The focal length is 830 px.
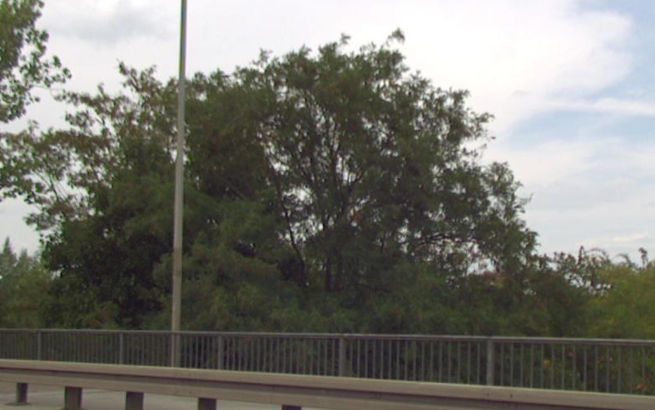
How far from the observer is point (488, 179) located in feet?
65.3

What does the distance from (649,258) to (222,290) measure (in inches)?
919

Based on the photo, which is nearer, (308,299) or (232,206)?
(308,299)

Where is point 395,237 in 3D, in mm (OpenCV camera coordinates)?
(1430, 652, 17365)

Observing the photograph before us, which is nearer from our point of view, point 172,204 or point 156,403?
point 156,403

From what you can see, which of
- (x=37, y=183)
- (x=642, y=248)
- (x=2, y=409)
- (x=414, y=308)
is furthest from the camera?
(x=642, y=248)

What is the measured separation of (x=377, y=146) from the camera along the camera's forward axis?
58.9 feet

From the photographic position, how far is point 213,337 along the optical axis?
44.9 feet

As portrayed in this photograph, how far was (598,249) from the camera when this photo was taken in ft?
119

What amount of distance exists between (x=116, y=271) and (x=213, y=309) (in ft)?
26.2

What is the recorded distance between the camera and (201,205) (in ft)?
57.9

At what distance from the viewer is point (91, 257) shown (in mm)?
20745

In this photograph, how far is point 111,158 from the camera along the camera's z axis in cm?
2513

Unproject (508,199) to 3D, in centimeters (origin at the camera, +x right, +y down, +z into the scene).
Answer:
(457, -13, 2086)

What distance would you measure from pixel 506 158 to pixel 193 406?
13286mm

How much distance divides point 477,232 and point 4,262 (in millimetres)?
48690

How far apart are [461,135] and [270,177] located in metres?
4.92

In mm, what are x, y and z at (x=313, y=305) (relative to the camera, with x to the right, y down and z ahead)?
(-232, 1626, 13780)

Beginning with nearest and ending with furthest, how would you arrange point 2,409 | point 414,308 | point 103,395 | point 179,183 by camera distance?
point 2,409 < point 103,395 < point 179,183 < point 414,308

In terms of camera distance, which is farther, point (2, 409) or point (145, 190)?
point (145, 190)

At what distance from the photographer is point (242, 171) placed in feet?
72.0

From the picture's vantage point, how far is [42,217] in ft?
81.5

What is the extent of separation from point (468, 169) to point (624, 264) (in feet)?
47.8
